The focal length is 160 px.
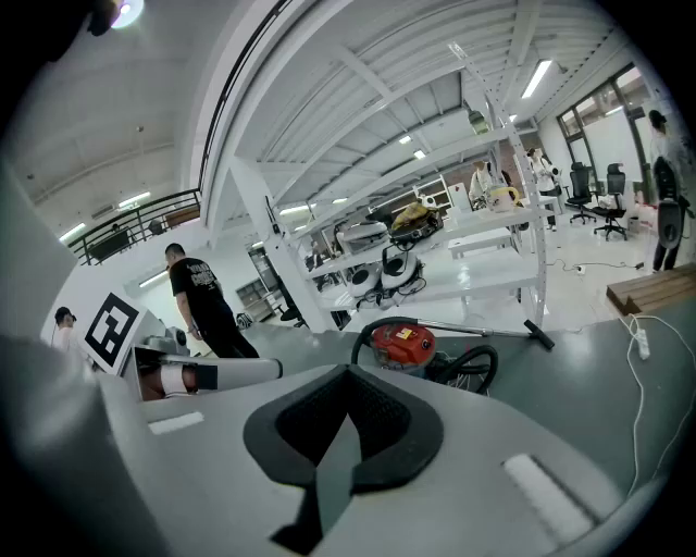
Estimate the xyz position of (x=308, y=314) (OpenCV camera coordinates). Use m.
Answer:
(-0.487, 0.376, 1.950)

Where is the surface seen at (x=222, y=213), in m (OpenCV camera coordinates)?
(-2.439, -1.369, 2.575)

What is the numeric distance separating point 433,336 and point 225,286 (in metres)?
5.06

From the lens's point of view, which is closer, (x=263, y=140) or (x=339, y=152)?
(x=339, y=152)

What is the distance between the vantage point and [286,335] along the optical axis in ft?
7.91

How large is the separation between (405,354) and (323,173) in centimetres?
162.5

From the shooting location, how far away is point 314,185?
1.59 metres

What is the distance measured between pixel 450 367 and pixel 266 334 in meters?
3.07

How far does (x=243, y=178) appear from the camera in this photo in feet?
4.89

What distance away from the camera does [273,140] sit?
1786 mm

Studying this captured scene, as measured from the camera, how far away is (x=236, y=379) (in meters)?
0.10

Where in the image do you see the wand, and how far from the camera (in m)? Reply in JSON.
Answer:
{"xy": [486, 332], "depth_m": 0.664}

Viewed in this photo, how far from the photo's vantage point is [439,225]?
0.93 meters

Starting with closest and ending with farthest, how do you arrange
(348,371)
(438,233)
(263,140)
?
(348,371) < (438,233) < (263,140)

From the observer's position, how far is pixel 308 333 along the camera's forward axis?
7.094 feet

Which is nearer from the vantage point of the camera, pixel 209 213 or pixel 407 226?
pixel 407 226

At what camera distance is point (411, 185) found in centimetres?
126.5

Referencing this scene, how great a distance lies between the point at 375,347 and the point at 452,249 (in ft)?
4.13
